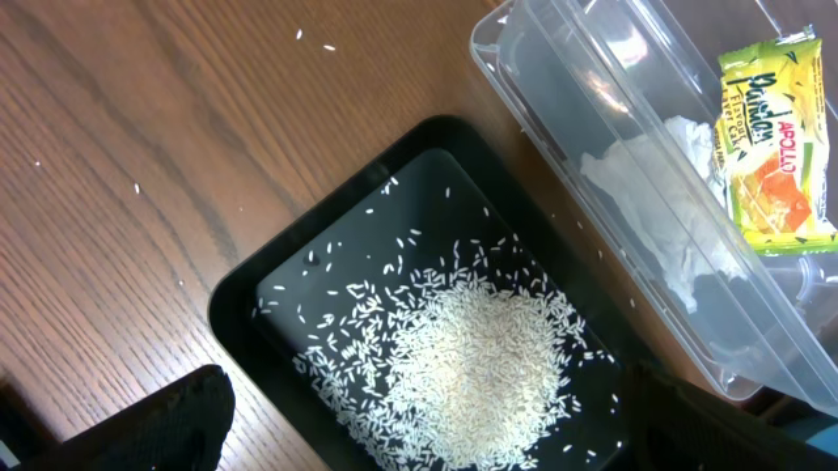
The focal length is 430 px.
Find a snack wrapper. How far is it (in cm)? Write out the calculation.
Position in the image: (773, 141)
Edge pixels: (762, 43), (779, 253)
Size in pixels = √((779 - 762)² + (253 - 43)²) = 211 px
True size ≈ 13.0 cm
Distance from the camera = focal length · true size / size in pixels = 430 · 13.0 / 211 = 26.5 cm
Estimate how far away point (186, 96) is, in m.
0.268
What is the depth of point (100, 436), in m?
0.062
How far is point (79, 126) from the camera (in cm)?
25.9
